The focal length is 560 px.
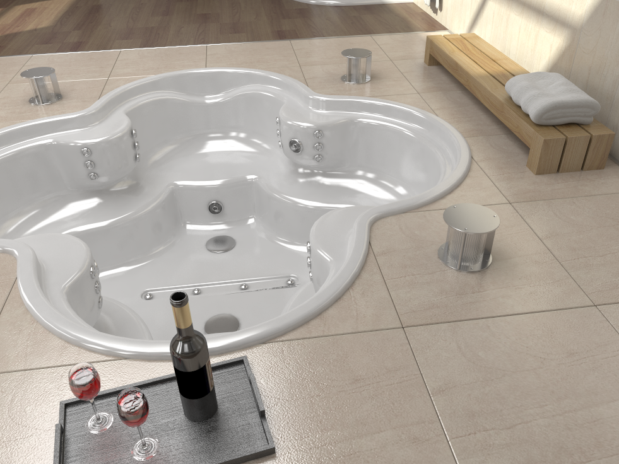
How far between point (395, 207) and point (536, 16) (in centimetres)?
137

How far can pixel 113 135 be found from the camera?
244cm

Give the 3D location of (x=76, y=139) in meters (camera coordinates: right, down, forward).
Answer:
(-1.00, -0.40, 2.40)

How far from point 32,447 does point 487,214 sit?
122 cm

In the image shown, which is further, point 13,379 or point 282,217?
point 282,217

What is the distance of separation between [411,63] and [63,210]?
1903mm

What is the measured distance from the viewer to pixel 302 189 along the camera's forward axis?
2693 millimetres

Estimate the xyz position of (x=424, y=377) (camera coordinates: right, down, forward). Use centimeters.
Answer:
(25, 32, 123)

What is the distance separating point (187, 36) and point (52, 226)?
1.63 metres

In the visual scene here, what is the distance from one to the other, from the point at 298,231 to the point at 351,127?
552mm

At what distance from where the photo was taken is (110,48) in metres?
3.33

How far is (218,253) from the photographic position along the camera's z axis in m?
2.70

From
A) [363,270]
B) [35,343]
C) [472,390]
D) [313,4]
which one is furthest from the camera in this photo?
[313,4]

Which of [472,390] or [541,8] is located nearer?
[472,390]

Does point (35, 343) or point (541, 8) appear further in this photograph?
point (541, 8)

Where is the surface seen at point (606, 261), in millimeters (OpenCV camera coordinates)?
(826, 83, 1559)

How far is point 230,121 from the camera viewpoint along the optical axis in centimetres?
302

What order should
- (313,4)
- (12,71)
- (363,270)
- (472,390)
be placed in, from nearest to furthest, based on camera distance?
1. (472,390)
2. (363,270)
3. (12,71)
4. (313,4)

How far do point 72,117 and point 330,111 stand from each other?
1144 millimetres

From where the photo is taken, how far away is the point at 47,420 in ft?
3.79

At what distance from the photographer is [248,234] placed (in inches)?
111

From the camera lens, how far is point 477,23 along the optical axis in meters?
3.10

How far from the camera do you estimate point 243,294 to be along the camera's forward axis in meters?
2.45
